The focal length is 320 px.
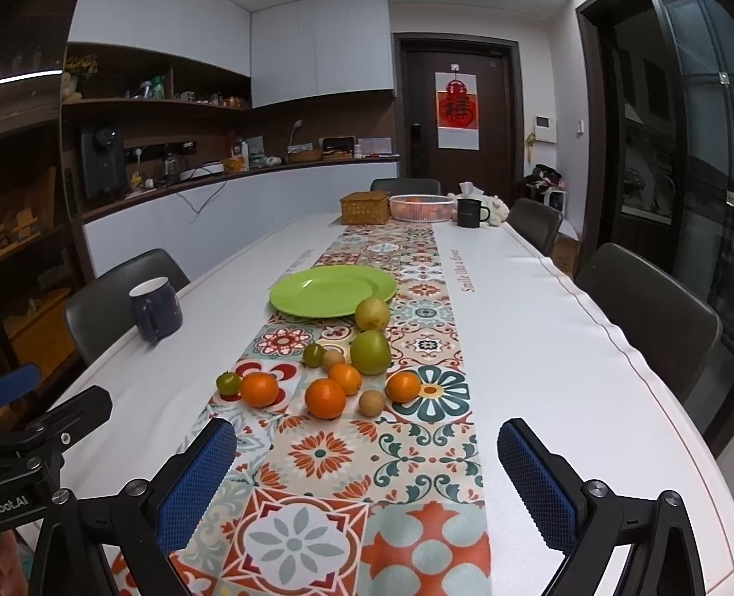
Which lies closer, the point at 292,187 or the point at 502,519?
the point at 502,519

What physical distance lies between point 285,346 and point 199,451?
0.35 m

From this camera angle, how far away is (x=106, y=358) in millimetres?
403

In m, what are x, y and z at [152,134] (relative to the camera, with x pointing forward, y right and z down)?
(1.373, -1.246, -0.996)

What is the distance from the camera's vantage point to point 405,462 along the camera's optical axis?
0.803ft

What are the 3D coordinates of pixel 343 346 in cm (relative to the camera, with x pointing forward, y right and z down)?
(41.7, -3.1, 6.4)

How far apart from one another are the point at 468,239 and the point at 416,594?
0.90 metres

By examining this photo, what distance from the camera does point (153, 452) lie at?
0.25m

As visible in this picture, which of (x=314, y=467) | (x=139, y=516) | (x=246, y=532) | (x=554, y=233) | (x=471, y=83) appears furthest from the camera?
(x=471, y=83)

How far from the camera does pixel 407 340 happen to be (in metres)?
0.42

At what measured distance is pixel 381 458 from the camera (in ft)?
0.82

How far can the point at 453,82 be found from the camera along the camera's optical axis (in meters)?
2.08

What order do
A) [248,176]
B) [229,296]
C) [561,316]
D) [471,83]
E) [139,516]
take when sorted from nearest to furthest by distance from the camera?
[139,516], [561,316], [229,296], [248,176], [471,83]

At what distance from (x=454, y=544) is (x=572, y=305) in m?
0.48

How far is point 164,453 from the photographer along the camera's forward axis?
0.25 meters

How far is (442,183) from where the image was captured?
2.45m

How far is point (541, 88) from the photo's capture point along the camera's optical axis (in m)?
1.80

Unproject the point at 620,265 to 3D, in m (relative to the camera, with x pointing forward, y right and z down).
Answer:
(0.465, 0.485, -0.074)

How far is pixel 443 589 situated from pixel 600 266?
626 mm

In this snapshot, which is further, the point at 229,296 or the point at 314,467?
the point at 229,296

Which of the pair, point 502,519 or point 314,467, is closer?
point 502,519

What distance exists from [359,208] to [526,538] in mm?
1069

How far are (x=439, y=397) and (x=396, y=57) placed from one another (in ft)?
7.72
